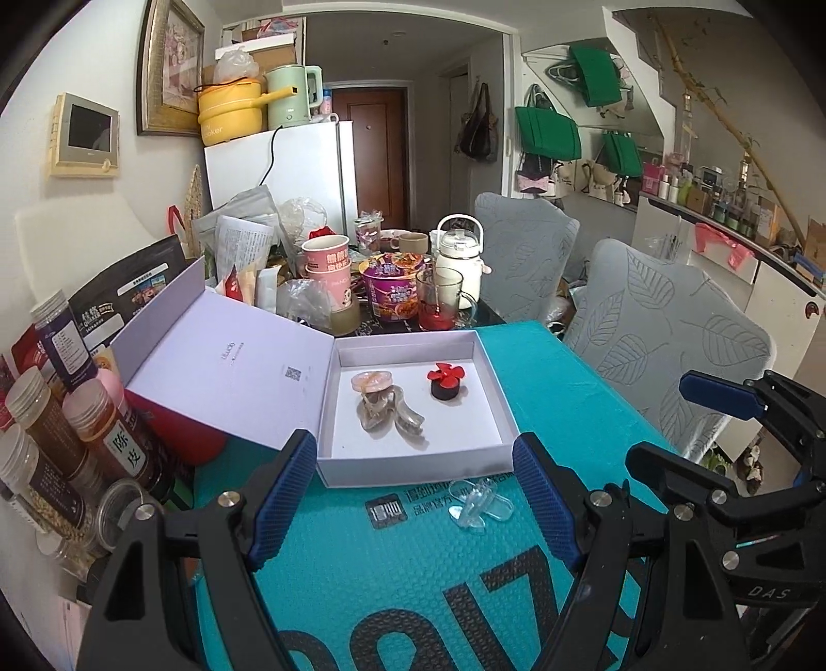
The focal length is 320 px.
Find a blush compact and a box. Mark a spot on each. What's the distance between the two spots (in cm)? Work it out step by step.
Blush compact: at (372, 382), depth ≈ 39.7 cm
Box: at (505, 414), depth ≈ 36.8 cm
Offset across the image ≈ 16.7 cm
Depth offset = 39.7 − 36.8 = 2.9 cm
Distance = √(offset across the image² + depth offset²) = √(16.7² + 2.9²) = 16.9 cm
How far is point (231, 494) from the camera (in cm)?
7.2
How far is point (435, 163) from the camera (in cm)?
299.0
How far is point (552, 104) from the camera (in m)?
1.44
